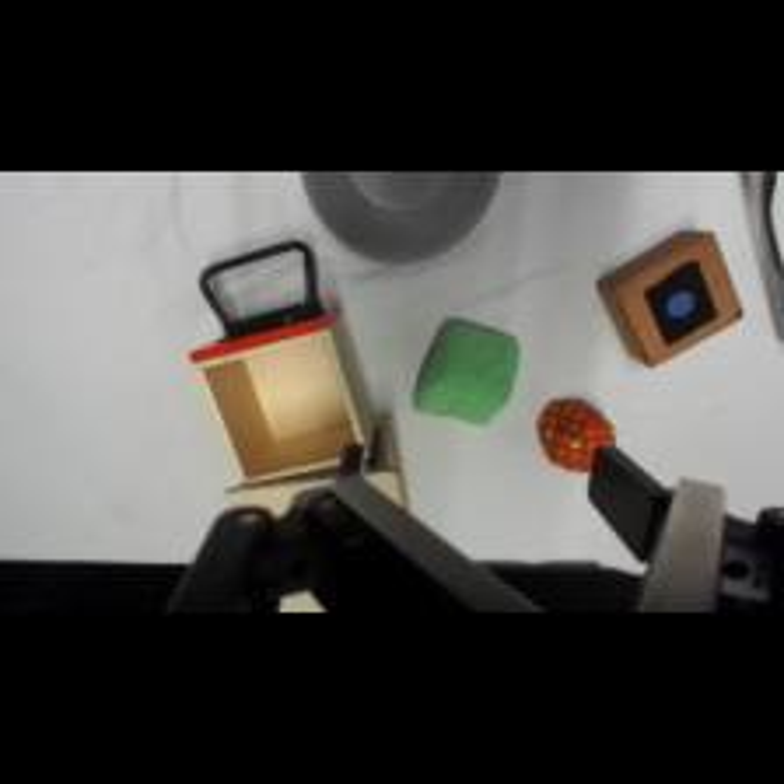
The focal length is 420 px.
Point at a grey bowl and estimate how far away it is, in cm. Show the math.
Position in the image: (383, 215)
Opposite edges: (323, 217), (481, 217)
Size in the image = 481 - 323 = 158 px
Physical size: about 12.8 cm
Distance = focal length * physical size / size in the image = 420 * 12.8 / 158 = 34.0 cm
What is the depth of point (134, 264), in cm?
39.2
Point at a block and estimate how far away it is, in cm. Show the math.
Position in the image: (680, 292)
Opposite edges: (648, 254), (698, 342)
Size in the image = sqrt((698 - 648)^2 + (342 - 254)^2) = 101 px
Physical size: about 9.4 cm
Distance = focal length * physical size / size in the image = 420 * 9.4 / 101 = 39.1 cm
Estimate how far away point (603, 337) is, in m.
0.422
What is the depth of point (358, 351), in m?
0.425
